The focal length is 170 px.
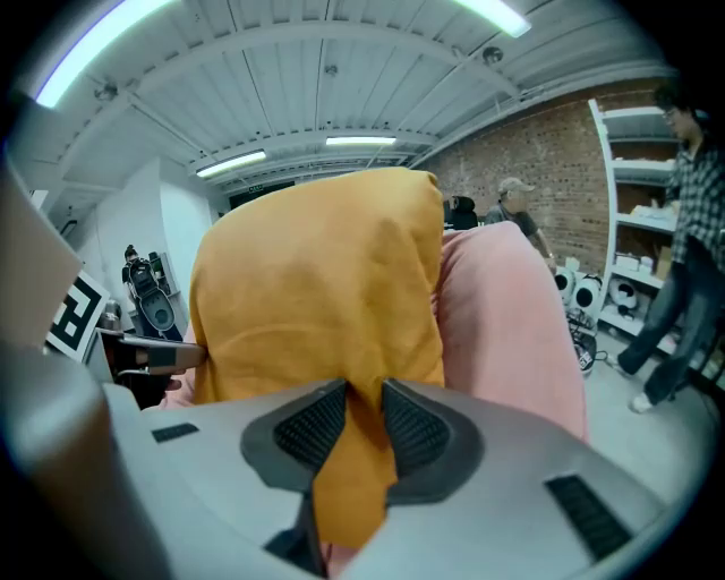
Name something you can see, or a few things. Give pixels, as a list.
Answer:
- cushion (317,296)

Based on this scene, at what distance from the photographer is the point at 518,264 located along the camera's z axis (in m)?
0.16

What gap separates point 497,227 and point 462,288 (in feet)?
0.36

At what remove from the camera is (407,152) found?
3352mm

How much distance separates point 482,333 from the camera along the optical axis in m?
0.16

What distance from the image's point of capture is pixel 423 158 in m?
3.30

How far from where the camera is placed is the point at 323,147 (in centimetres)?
281.9

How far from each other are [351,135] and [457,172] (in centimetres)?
210.1

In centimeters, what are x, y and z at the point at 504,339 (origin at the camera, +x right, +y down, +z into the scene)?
(14.0, 4.5, 13.9)

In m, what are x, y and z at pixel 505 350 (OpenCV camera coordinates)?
(0.138, 0.055, 0.134)

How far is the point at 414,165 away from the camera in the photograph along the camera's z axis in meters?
3.73

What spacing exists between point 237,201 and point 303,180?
1829 millimetres

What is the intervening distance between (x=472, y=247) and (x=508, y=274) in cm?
6.3

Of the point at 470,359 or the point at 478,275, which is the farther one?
the point at 478,275

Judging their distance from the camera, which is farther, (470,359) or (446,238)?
(446,238)

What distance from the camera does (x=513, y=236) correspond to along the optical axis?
0.573ft

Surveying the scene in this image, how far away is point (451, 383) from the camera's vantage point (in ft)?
0.57
